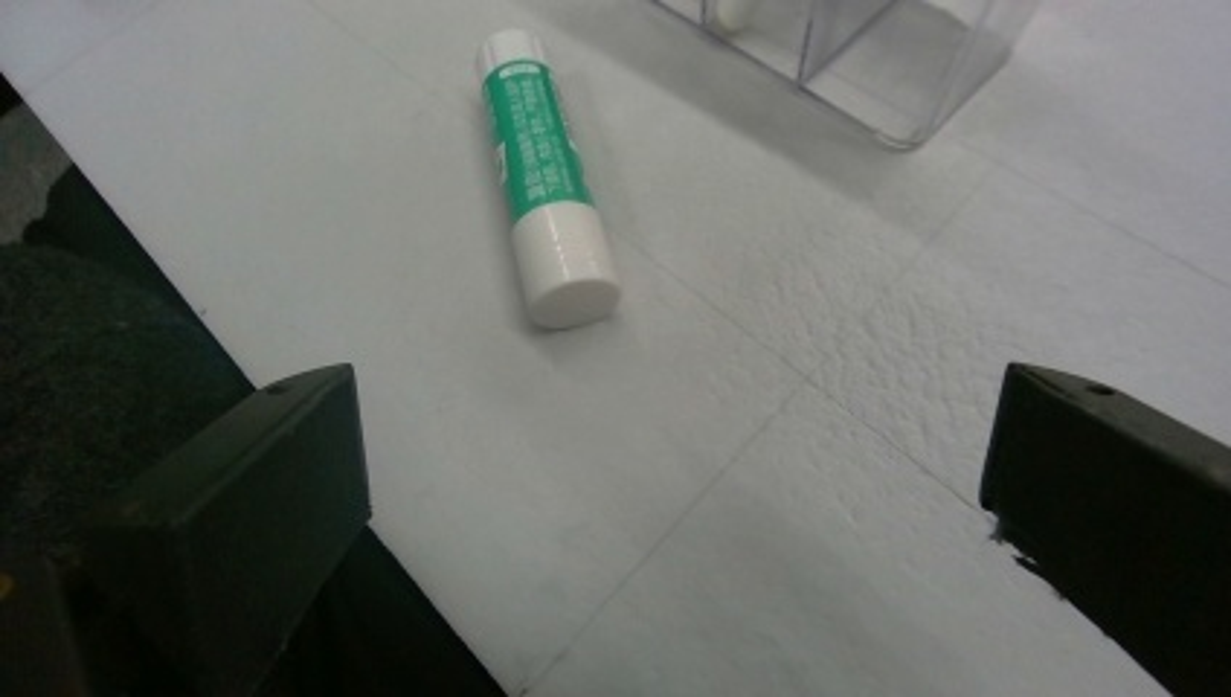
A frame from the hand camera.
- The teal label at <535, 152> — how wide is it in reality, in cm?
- ~2.1 centimeters
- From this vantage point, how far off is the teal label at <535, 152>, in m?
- ~0.179 meters
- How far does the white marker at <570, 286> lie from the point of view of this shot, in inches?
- ~6.4 inches
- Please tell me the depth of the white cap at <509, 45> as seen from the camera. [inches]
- ~7.8 inches
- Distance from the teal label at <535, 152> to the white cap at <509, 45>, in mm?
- ~45 millimeters
